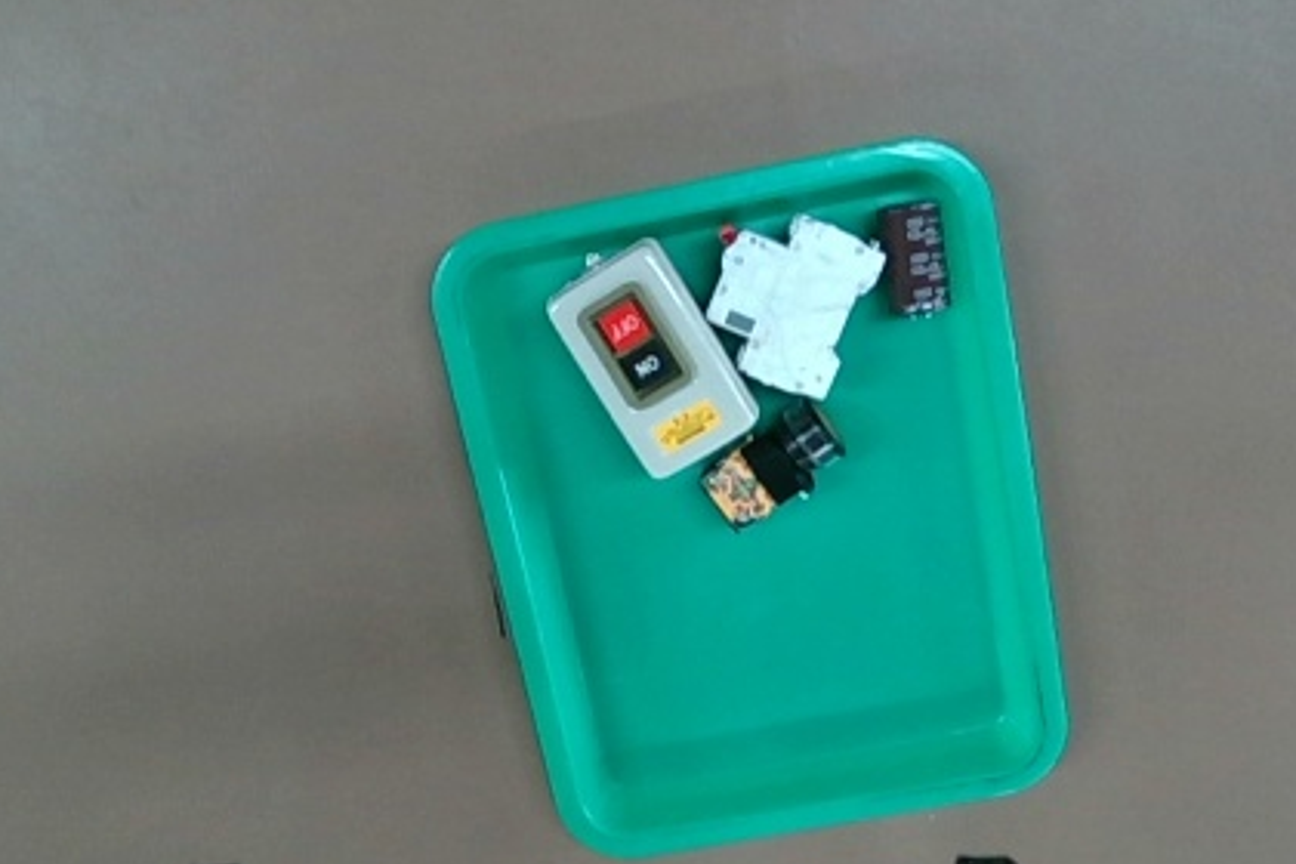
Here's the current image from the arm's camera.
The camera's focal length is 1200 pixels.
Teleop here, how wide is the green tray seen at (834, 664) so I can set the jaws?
Approximately 26 centimeters
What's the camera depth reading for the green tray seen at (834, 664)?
Approximately 62 centimeters
